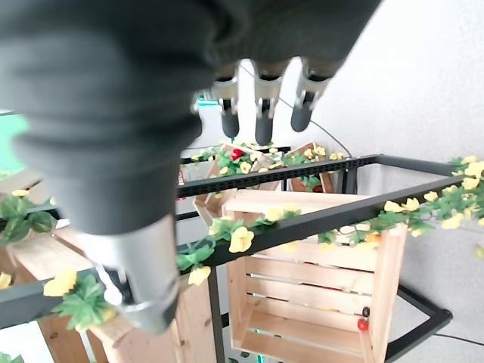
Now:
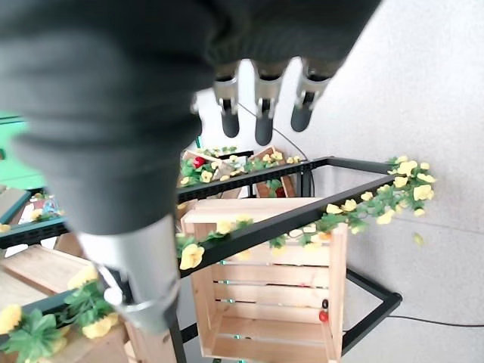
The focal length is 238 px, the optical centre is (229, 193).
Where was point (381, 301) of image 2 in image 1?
[427, 317]
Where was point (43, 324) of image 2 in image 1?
[96, 290]
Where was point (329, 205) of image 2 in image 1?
[388, 202]
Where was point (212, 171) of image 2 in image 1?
[251, 163]
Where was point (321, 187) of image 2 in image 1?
[366, 187]
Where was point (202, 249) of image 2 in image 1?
[251, 233]
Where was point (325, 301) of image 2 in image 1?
[366, 309]
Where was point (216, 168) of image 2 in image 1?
[255, 160]
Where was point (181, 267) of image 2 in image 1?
[231, 249]
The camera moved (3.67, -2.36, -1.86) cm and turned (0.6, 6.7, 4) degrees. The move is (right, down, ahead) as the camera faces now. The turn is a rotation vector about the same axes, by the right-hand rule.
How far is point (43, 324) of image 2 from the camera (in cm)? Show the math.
Same point in image 1: (96, 290)
Lens distortion: small
Without the rotation = (96, 290) rotated by (-0.6, -6.7, -4) degrees = (64, 311)
Parallax in x = 64 - 43 = 21 px
Pixels from centre = 64 - 229 = -165 px
Depth = (focal length * move right - pixels from centre * move ahead) / parallax = (238 * 3.67 - (-165) * (-1.86)) / 21 = (873.46 - 306.9) / 21 = 566.56 / 21 = 27.0 cm
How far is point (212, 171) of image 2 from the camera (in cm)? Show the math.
Same point in image 1: (251, 163)
Lens distortion: small
Without the rotation = (251, 163) rotated by (-0.6, -6.7, -4) degrees = (221, 165)
Parallax in x = 221 - 212 = 9 px, too small to triangulate
Depth ~ 102.8 cm
